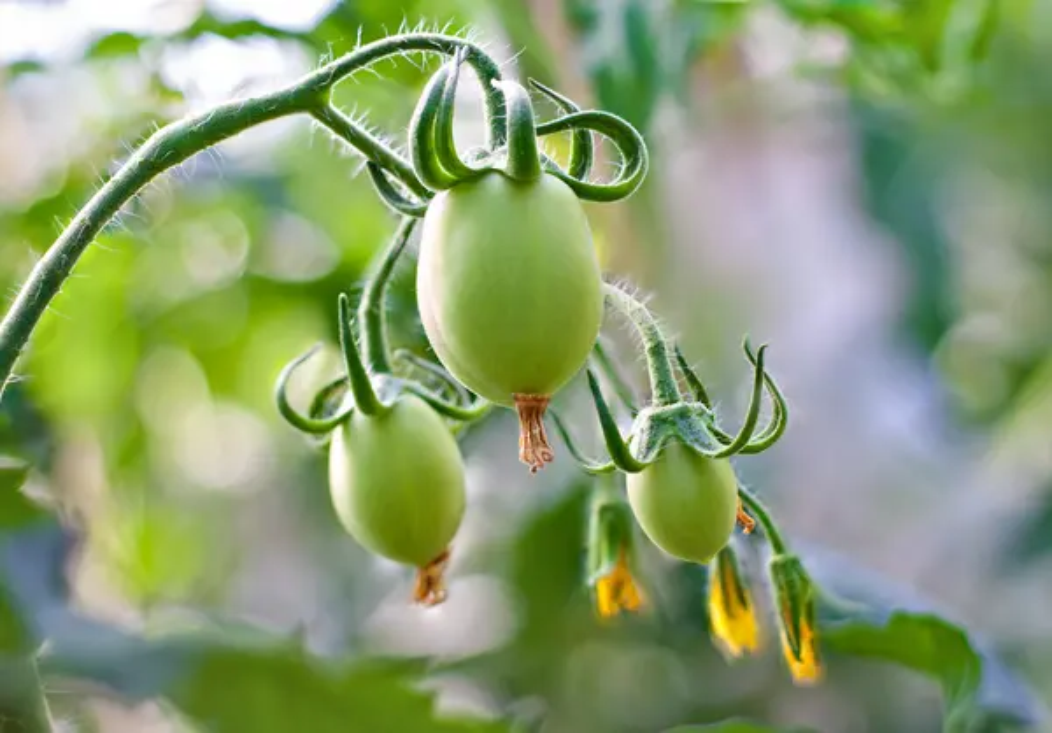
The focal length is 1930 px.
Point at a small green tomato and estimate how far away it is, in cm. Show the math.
Location: (512, 291)
Edge pixels: (495, 172), (533, 467)
Size in the image = √((533 - 495)² + (467 - 172)²) = 297 px
Physical size ≈ 2.6 cm
Distance = focal length × physical size / size in the image = 1930 × 2.6 / 297 = 16.9 cm
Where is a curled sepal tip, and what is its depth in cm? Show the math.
Location: (446, 123)
Edge pixels: (458, 49), (458, 181)
Size in the image = 181 - 49 = 132 px
Physical size ≈ 1.1 cm
Distance = focal length × physical size / size in the image = 1930 × 1.1 / 132 = 16.1 cm
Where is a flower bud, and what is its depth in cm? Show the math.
Location: (796, 618)
Edge pixels: (786, 555), (807, 683)
Size in the image = √((807 - 786)² + (683 - 555)²) = 130 px
Physical size ≈ 1.4 cm
Distance = focal length × physical size / size in the image = 1930 × 1.4 / 130 = 20.8 cm
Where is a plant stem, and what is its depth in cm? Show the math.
Location: (377, 302)
Edge pixels: (367, 369), (402, 220)
Size in the image = √((402 - 367)² + (369 - 220)²) = 153 px
Physical size ≈ 1.6 cm
Distance = focal length × physical size / size in the image = 1930 × 1.6 / 153 = 20.2 cm
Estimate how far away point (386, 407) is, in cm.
19.2
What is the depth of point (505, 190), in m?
0.167
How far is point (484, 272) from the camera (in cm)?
16.6
